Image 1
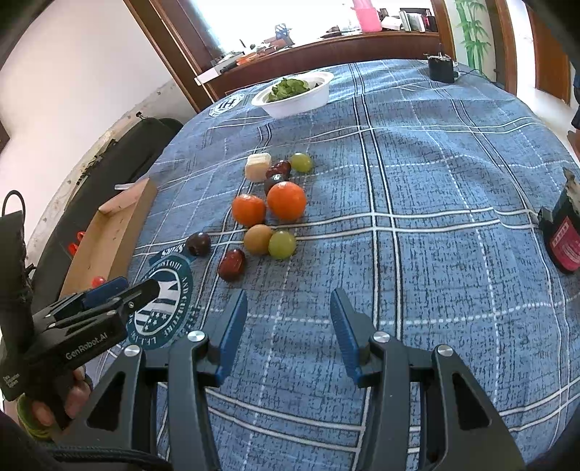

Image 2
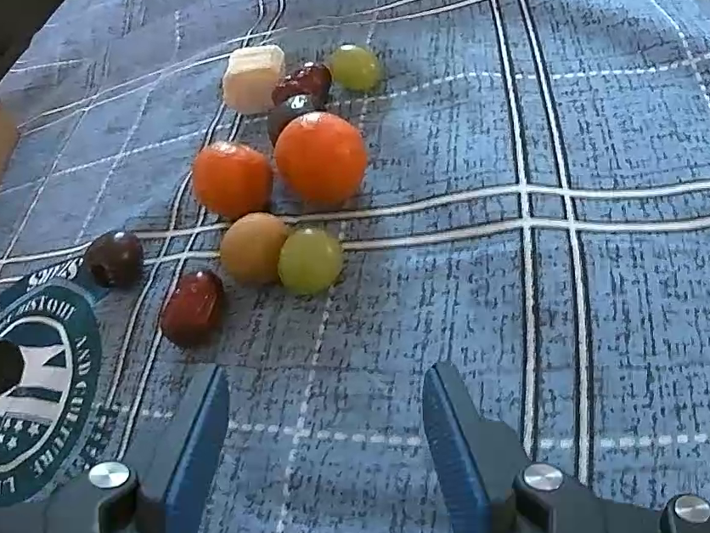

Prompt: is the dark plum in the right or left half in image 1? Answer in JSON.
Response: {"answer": "left"}

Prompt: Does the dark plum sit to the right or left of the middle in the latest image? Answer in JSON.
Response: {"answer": "left"}

